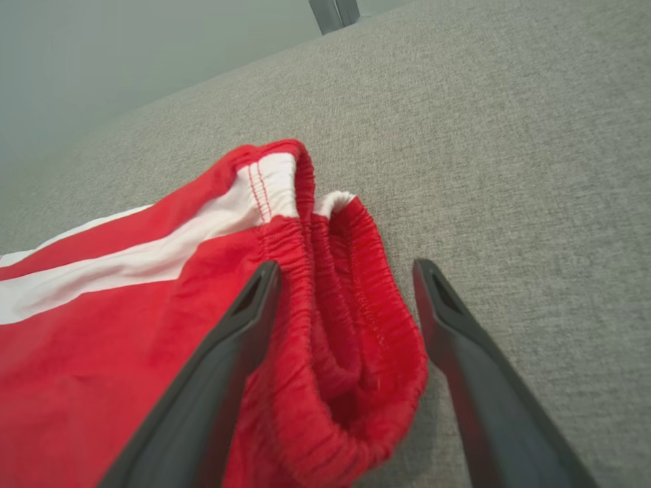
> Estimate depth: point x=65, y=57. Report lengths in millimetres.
543 mm.
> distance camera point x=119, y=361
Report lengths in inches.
5.9 in.
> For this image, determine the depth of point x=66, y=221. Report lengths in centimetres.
25.0 cm.
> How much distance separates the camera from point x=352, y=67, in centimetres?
21.6 cm.
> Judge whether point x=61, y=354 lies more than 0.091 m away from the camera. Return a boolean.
True
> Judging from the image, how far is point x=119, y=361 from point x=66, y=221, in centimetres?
15.9 cm.
